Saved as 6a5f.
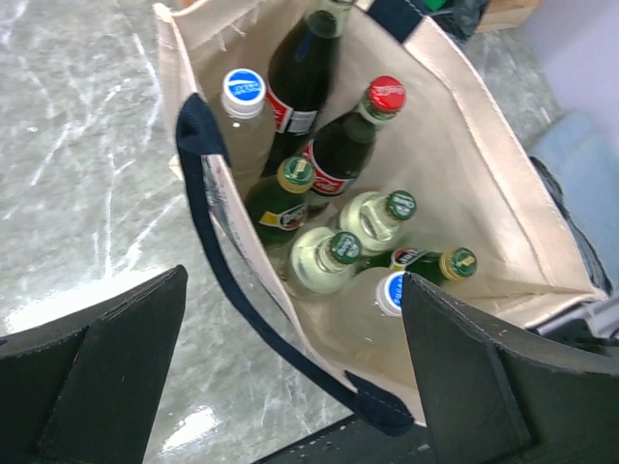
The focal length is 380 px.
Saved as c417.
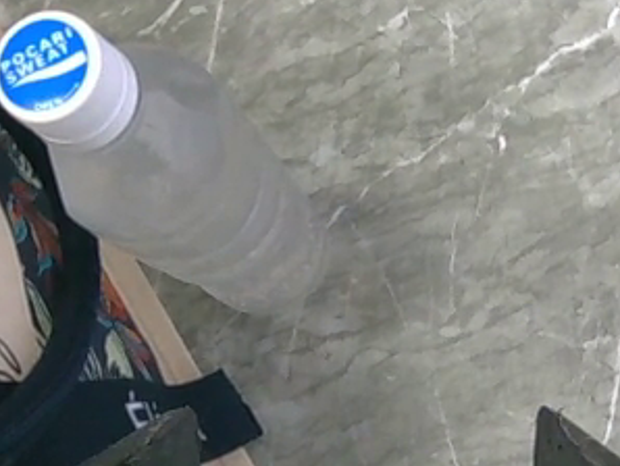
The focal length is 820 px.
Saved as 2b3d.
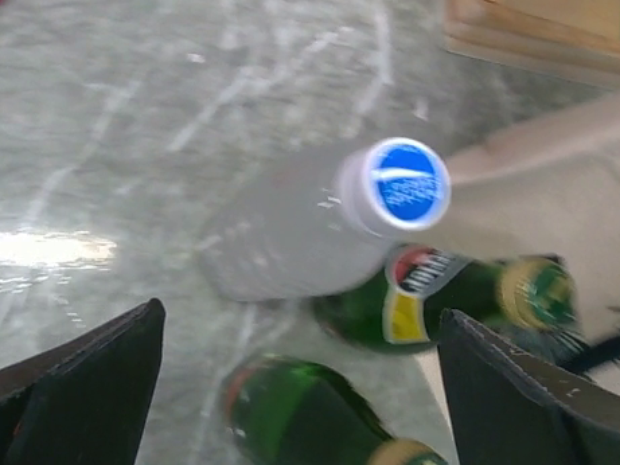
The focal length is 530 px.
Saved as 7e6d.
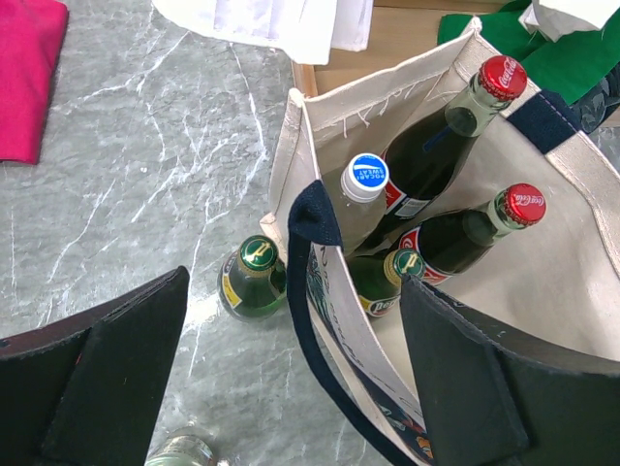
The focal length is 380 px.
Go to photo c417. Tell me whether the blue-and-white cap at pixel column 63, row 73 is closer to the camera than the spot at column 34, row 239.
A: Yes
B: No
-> A
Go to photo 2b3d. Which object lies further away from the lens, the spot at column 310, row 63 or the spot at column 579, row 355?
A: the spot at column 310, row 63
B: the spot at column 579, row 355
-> A
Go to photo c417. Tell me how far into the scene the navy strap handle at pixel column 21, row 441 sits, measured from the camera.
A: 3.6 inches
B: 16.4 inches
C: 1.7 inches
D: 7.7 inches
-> D
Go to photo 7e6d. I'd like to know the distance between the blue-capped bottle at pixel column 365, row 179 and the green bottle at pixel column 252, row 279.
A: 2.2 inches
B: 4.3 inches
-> B
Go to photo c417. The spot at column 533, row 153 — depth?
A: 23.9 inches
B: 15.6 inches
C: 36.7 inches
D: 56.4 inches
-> B
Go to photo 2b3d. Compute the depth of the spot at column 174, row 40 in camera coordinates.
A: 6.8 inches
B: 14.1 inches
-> B
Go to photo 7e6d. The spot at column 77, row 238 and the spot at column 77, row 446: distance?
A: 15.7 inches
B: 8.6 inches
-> A
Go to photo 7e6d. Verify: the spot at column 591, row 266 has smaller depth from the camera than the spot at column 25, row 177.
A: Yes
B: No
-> A
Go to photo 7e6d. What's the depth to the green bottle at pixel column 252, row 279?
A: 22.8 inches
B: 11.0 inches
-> B
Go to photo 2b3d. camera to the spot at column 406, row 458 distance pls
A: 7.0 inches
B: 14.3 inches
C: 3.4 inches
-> A
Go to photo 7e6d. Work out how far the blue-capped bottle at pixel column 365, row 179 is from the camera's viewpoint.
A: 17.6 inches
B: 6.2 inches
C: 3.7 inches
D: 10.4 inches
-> D
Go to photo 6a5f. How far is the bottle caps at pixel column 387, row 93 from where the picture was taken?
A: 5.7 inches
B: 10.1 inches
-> B
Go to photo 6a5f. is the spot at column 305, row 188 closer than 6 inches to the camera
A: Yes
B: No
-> B
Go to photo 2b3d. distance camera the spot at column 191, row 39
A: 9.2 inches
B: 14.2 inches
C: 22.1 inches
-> B
